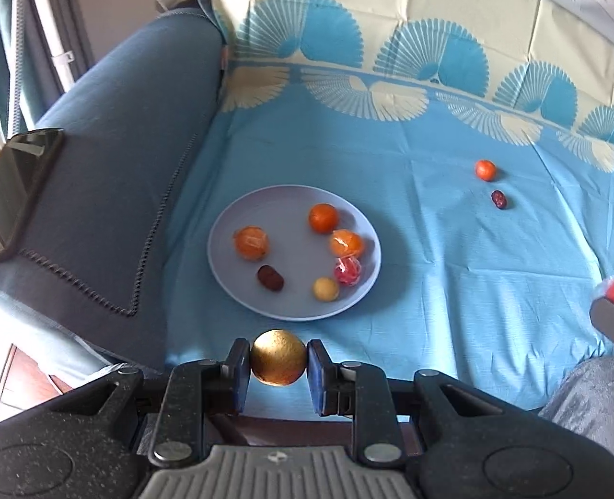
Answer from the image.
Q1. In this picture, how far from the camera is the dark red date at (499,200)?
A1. 497 mm

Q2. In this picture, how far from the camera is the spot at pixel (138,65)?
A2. 412 mm

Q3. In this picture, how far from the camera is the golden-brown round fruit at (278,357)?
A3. 128 mm

